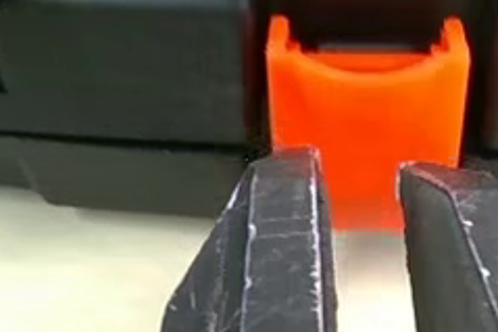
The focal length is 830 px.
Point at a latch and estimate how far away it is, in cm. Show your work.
Pixel: (365, 78)
Endpoints: (268, 123), (462, 125)
Size in the image = sqrt((462 - 268)^2 + (125 - 123)^2) = 194 px
True size: about 2.8 cm
Depth = focal length * true size / size in the image = 830 * 2.8 / 194 = 12.0 cm
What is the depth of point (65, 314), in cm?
14.6
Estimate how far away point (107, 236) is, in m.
0.157
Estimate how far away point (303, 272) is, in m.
0.071
